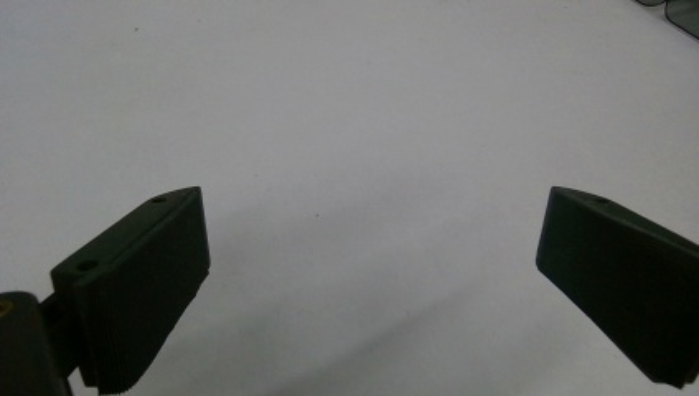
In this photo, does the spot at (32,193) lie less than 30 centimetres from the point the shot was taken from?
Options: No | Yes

Yes

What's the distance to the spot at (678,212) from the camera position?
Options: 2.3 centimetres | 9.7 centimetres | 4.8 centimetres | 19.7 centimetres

19.7 centimetres

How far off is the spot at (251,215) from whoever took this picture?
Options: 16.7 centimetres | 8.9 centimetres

16.7 centimetres

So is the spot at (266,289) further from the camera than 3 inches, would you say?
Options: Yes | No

Yes

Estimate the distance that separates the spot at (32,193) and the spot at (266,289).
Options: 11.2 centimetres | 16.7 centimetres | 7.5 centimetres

11.2 centimetres

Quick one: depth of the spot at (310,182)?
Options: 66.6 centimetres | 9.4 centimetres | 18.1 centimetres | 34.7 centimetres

18.1 centimetres

